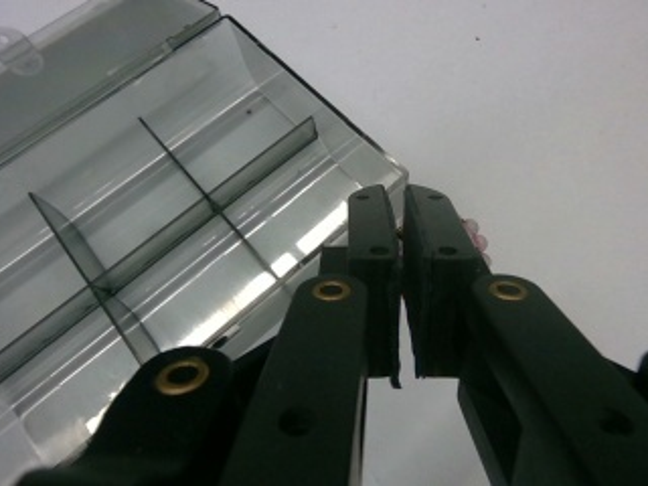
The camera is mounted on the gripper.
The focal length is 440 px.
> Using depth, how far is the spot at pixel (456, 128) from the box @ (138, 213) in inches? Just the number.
6.5
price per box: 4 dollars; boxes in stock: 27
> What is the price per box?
4 dollars
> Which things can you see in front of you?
I can see a clear plastic box with dividers, some small pink bead-like pieces and my black gripper.
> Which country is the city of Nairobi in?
Kenya
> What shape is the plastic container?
Rectangular
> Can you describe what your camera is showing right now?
My black gripper fingers reach in from the bottom of the view over a plain, pale surface. On the left is an open, see-through plastic box with dividers inside. A few small pink, bead-like pieces peek out from behind the gripper on the right.
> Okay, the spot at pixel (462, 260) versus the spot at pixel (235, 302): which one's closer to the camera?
spot at pixel (462, 260)
